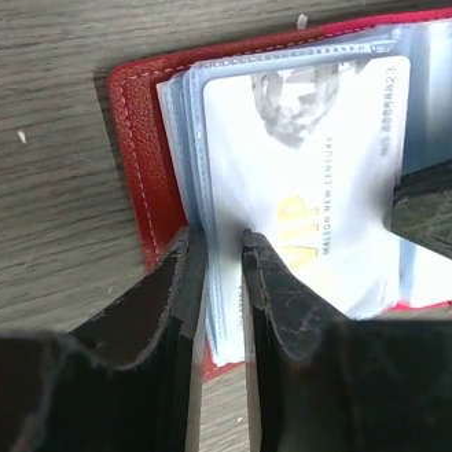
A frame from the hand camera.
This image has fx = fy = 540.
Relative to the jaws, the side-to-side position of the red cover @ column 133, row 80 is 0.8 inches left.
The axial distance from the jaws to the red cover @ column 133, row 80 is 0.9 inches.
